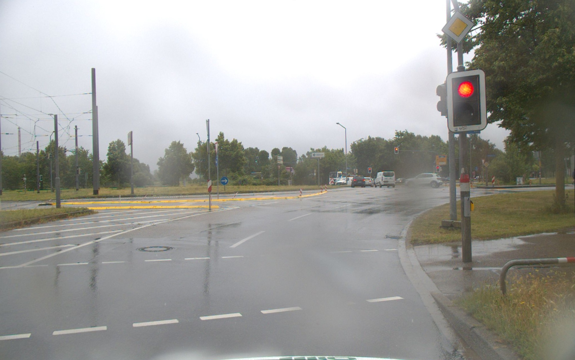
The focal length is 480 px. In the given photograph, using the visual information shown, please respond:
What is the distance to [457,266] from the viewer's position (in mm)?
8154

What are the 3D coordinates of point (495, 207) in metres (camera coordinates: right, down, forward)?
(8.36, 1.19, 19.90)

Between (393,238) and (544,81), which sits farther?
(544,81)

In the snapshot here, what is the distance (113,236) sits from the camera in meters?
11.9

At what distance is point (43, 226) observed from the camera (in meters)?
14.7

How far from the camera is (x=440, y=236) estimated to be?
11.1 metres

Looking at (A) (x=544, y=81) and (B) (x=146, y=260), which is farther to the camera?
(A) (x=544, y=81)

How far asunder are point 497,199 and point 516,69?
849cm

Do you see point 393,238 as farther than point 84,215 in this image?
No

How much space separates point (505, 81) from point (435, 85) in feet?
27.2

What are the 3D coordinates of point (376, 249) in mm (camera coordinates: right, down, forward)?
(1776, 1446, 10198)

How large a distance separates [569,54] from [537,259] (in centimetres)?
1135

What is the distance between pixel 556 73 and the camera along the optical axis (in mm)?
14563

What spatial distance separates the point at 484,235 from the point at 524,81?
21.6ft

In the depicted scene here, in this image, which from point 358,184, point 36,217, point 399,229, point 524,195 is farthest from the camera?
point 358,184

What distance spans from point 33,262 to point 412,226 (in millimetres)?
9209

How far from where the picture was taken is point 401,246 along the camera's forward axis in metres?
10.6

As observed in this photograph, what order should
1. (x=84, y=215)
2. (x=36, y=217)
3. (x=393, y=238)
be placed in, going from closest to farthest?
1. (x=393, y=238)
2. (x=36, y=217)
3. (x=84, y=215)

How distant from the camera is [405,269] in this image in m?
8.12

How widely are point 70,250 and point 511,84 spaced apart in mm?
14251

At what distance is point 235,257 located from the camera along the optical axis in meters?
9.12

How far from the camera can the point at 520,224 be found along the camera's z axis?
1404cm

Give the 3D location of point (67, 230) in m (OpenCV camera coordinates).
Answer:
(-6.16, 1.39, 13.25)
